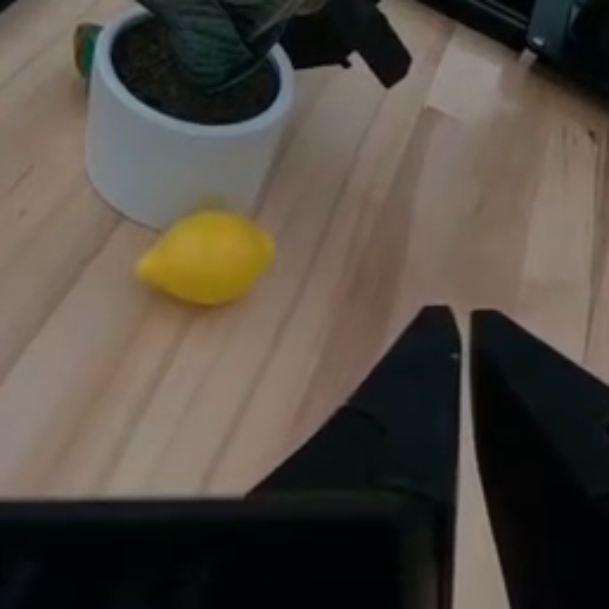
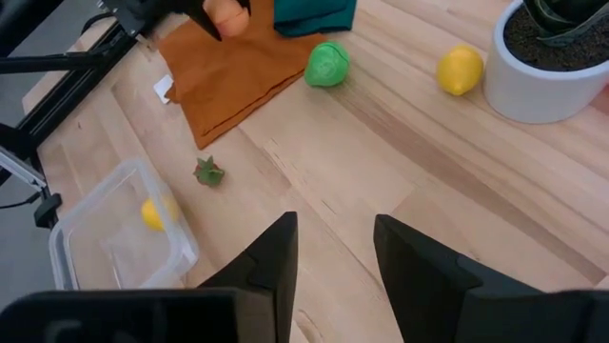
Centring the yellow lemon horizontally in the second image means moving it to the left.
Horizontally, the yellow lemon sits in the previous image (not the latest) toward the left.
